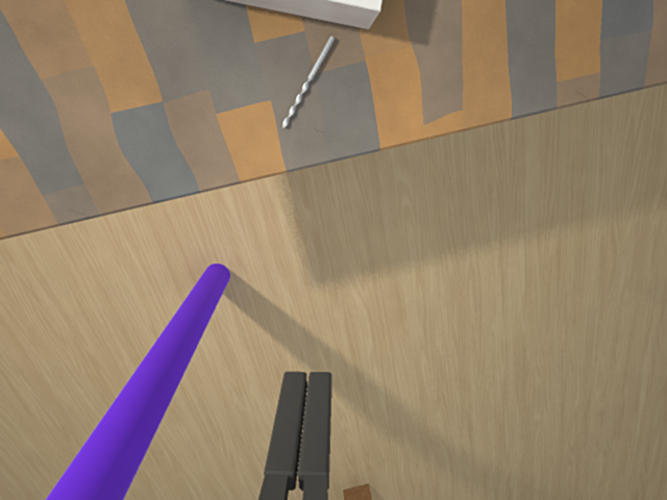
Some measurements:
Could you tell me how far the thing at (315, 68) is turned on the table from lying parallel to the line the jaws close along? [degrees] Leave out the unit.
58
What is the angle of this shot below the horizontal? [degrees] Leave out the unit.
70
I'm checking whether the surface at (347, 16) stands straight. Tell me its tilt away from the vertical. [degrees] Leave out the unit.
0
